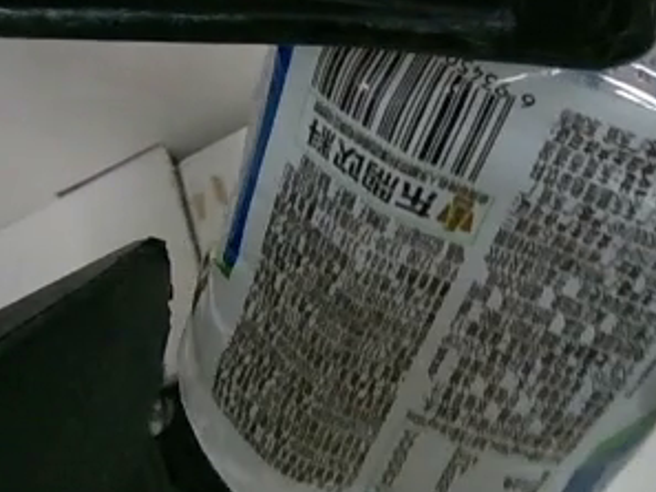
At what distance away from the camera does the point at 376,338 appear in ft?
0.348

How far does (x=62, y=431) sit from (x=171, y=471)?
0.443 meters

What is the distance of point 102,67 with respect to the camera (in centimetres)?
62.9

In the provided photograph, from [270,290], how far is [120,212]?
1.979 ft

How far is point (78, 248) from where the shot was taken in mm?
698

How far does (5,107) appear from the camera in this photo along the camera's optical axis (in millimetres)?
635

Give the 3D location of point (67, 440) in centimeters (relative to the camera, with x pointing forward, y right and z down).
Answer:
(11.9, -3.2, 2.4)

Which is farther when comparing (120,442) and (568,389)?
(120,442)

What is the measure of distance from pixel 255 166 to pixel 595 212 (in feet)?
0.133

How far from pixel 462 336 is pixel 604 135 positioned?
0.102 feet

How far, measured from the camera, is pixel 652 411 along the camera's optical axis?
0.109 m

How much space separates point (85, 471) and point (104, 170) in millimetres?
616

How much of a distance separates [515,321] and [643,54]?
0.124ft

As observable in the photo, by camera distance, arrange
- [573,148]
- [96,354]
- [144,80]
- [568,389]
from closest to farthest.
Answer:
[573,148] < [568,389] < [96,354] < [144,80]

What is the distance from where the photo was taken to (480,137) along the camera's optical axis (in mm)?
88

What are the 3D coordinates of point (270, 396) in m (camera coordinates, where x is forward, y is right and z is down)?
(0.116, -0.007, 0.019)

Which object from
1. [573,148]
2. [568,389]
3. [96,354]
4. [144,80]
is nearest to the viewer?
[573,148]

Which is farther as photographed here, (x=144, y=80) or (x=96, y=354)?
(x=144, y=80)

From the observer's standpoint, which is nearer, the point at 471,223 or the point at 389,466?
the point at 471,223

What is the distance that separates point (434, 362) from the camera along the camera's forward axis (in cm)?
10.6

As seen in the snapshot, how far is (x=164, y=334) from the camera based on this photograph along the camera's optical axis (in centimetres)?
15.3

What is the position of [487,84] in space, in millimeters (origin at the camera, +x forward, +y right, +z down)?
(85, 16, -16)

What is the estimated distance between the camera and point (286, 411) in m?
0.116
